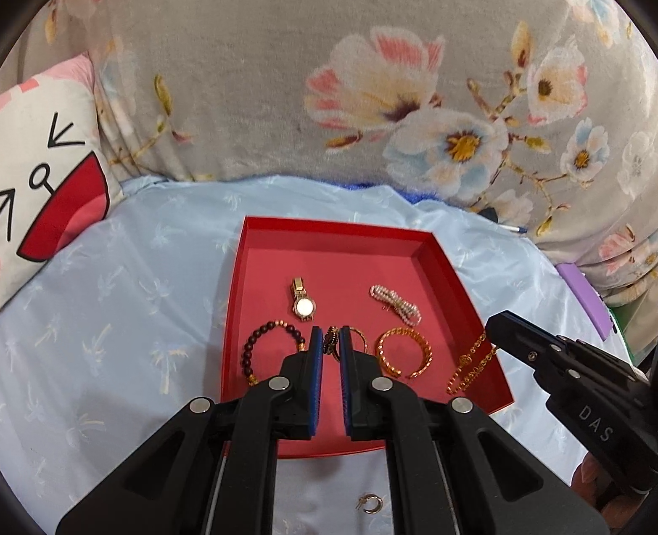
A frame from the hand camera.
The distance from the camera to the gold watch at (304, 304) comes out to 254 millimeters.
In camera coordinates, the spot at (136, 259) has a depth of 247 millimeters.
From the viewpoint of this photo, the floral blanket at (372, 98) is 302 millimeters away.
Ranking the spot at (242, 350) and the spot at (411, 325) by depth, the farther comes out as the spot at (411, 325).
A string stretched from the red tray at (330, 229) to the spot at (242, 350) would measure 170 millimeters.
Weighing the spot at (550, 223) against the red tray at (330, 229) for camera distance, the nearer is the red tray at (330, 229).
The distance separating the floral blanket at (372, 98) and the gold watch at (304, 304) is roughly 290 millimeters.
